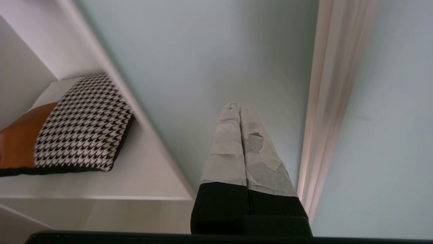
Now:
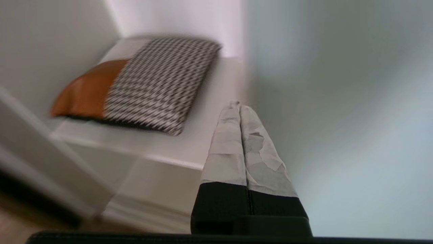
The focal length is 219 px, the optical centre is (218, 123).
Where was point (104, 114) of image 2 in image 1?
[35, 162]
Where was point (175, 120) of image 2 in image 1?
[104, 157]
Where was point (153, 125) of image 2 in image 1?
[86, 164]
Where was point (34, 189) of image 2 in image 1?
out of view
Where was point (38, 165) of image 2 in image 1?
out of view
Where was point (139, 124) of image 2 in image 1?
[73, 166]
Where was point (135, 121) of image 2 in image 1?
[68, 164]
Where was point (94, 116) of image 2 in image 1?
[25, 166]
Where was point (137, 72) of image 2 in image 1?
[65, 113]
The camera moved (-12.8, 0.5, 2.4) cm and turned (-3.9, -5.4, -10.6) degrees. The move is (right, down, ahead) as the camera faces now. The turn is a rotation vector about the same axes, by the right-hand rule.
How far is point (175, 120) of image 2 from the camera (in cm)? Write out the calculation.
Same point in image 1: (104, 157)
Lens distortion: small
Without the rotation = (104, 157) rotated by (3.9, 5.4, 10.6) degrees = (127, 122)
Parallax in x = 127 − 175 = -48 px
Pixels from centre = 127 − 218 = -91 px
Depth = (focal length × move right − pixels from centre × move ahead) ÷ parallax = (219 × (-12.8) − (-91) × 2.4) ÷ (-48) = (-2803.2 − (-218.4)) ÷ (-48) = -2584.8 ÷ (-48) = 53.9 cm
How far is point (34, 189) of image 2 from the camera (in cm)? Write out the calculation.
Same point in image 1: out of view, so can't triangulate
Depth ≈ 80.3 cm
